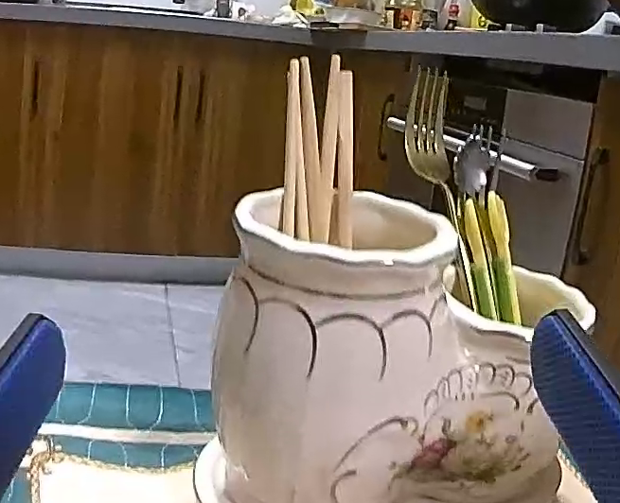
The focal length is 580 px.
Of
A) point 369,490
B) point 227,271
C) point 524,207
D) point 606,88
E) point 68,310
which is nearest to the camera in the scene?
point 369,490

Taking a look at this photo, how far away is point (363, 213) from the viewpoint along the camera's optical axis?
0.255 m

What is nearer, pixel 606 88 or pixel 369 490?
pixel 369 490

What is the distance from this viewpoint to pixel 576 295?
0.262 meters

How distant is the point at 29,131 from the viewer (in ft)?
4.814

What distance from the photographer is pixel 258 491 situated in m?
0.226

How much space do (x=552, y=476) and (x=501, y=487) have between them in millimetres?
48

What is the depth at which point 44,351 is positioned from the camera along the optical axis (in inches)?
4.28

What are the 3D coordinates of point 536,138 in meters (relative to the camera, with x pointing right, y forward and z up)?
(0.330, 0.793, 0.156)

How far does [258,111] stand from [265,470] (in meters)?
1.507

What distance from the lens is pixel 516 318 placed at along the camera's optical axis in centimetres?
28.0

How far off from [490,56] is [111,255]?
123.1 cm

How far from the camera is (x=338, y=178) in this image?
25.4 centimetres

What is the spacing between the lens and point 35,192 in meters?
1.529

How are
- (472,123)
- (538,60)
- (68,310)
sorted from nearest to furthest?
(538,60), (472,123), (68,310)

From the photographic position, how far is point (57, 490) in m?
0.246

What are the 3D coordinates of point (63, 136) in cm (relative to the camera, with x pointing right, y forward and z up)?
(-68.6, 149.9, 30.5)

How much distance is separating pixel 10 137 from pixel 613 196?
1475 millimetres

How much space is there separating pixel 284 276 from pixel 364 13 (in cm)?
183.8

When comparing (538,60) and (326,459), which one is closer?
(326,459)

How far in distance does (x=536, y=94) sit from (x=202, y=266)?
3.917 ft

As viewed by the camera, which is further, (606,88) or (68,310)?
(68,310)

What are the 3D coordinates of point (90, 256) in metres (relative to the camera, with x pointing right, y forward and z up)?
(-0.645, 1.640, -0.028)
